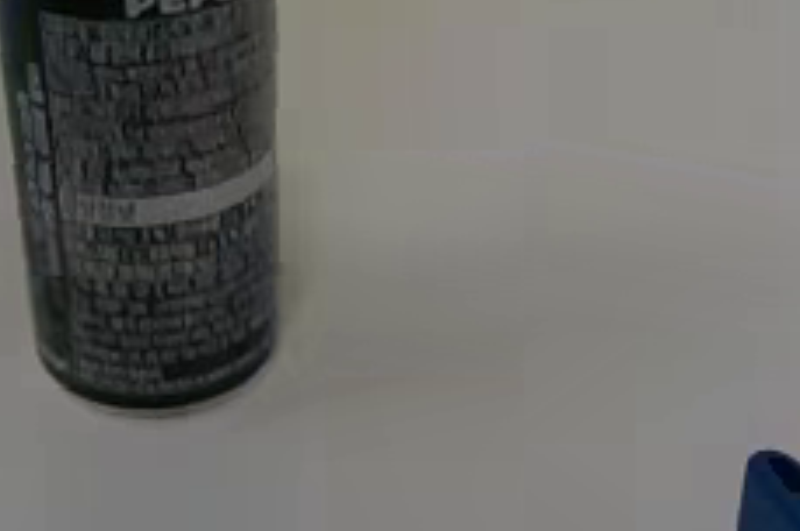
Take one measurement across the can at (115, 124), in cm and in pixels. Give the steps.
Real size ~ 4.8 cm
Edge pixels: (11, 128), (273, 119)
Size in pixels = sqrt((273 - 11)**2 + (128 - 119)**2) = 262 px
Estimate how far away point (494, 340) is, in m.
0.290
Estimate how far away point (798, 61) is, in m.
0.403
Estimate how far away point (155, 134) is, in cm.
24.0
